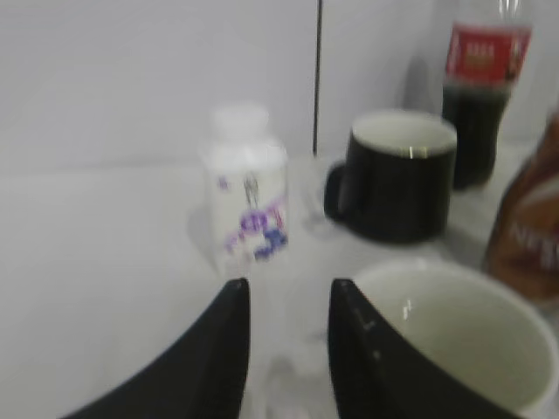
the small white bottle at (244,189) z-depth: 0.278 metres
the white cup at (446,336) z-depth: 0.202 metres
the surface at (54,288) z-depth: 0.307 metres
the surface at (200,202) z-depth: 0.401 metres
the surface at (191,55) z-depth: 0.410 metres
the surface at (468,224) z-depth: 0.370 metres
